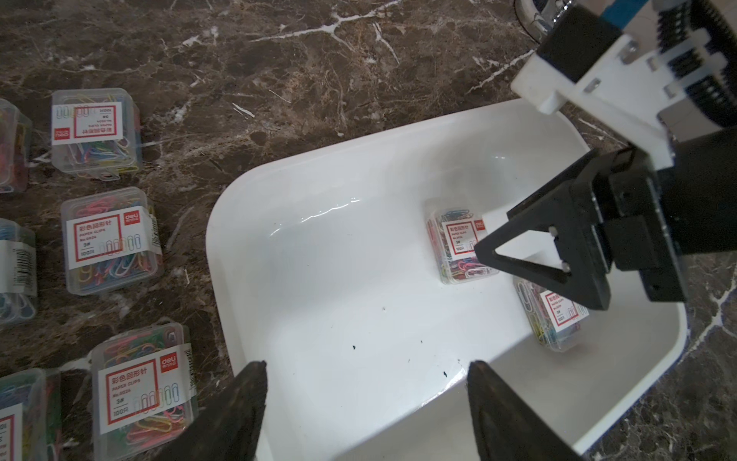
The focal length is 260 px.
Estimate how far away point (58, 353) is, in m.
0.185
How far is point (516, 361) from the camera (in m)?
0.246
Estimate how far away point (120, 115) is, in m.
0.218
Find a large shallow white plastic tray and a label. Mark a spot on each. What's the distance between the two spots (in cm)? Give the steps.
Large shallow white plastic tray: pixel (336, 304), depth ~ 23.0 cm
Label: pixel (149, 385), depth ~ 17.0 cm
Difference across the image ~ 12.1 cm
Depth difference = 23.0 - 17.0 = 6.0 cm
Total distance = sqrt(difference across the image**2 + depth difference**2) = sqrt(12.1**2 + 6.0**2) = 13.5 cm
